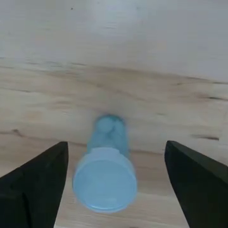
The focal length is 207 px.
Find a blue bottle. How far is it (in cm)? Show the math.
Pixel: (106, 168)
Edge pixels: (74, 170), (129, 159)
Apparent span = sqrt((129 - 74)^2 + (170 - 159)^2) = 56 px
Physical span ≈ 2.2 cm
Depth = focal length * physical span / apparent span = 207 * 2.2 / 56 = 8.1 cm
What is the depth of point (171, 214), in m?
0.153
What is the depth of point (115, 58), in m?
0.124
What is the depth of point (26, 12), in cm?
12.2
